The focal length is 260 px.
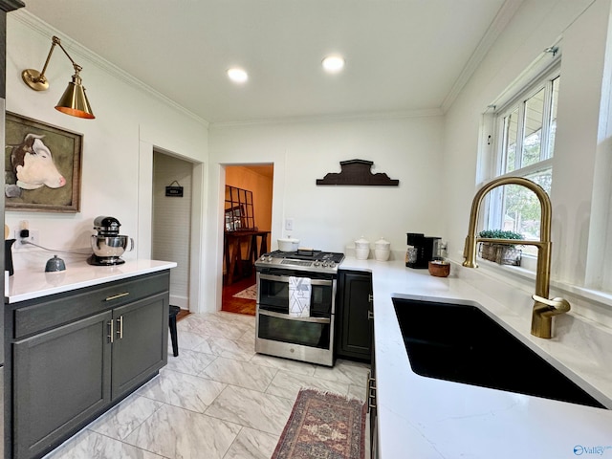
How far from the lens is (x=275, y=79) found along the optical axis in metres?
2.24

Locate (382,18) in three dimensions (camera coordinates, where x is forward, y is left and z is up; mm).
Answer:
(1523, -456, 1248)

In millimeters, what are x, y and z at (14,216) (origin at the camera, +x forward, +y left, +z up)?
(1607, 1819, 81)

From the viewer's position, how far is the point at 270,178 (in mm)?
6996

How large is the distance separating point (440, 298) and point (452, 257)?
3.08 ft

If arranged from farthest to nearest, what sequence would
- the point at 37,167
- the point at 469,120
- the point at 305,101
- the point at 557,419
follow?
the point at 305,101, the point at 469,120, the point at 37,167, the point at 557,419

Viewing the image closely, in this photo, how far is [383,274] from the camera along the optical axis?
6.61ft

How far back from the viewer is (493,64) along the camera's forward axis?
1630 mm

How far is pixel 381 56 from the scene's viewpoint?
6.16 feet

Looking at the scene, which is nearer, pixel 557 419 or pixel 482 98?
pixel 557 419

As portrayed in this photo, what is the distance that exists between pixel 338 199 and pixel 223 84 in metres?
1.62

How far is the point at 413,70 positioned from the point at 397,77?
5.7 inches

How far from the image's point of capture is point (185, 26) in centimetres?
163

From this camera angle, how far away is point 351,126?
2934 millimetres

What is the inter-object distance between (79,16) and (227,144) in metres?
1.76

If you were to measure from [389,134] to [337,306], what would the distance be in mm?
1932

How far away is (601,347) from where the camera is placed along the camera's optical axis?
29.4 inches

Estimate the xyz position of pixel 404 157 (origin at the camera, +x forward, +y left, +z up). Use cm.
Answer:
(282, -108, 79)

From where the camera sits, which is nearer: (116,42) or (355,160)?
(116,42)

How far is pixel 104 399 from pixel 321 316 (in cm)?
159

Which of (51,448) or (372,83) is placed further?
(372,83)

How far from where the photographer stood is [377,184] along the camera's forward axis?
287 centimetres

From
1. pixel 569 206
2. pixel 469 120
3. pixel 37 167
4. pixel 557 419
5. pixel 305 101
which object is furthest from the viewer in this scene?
pixel 305 101
